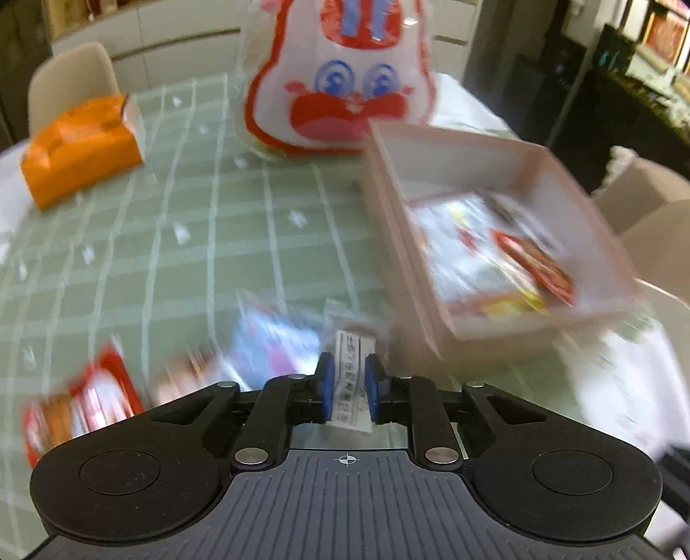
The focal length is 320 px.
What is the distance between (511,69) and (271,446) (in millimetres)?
2478

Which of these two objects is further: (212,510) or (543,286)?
(543,286)

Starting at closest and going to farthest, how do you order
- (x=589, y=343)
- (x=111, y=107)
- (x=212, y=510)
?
(x=212, y=510)
(x=589, y=343)
(x=111, y=107)

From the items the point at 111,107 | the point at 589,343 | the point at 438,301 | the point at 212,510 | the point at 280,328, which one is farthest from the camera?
the point at 111,107

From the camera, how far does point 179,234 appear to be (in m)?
0.244

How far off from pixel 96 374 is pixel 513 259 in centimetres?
30.7

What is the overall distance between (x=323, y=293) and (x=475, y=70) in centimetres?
319.9

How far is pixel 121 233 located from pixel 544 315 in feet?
1.089

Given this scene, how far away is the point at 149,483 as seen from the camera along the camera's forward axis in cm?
4.7

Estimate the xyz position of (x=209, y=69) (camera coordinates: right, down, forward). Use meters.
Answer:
(-0.501, -0.798, 0.919)

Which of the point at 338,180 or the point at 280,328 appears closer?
the point at 280,328

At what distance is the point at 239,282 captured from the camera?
22.3 centimetres

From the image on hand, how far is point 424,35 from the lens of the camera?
0.819 feet

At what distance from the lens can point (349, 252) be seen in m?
0.249

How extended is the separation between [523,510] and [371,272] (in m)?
0.206

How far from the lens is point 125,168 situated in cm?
28.9

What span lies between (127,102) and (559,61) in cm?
228.9

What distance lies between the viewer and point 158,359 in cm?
18.3

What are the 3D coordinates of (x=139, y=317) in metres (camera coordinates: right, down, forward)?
(-0.148, 0.023, 0.198)

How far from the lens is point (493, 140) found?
10.57 inches

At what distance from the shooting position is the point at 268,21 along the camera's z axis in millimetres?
201

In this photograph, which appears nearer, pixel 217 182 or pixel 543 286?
pixel 543 286

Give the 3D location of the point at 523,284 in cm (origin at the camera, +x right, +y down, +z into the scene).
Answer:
(13.3, -0.1, 21.5)
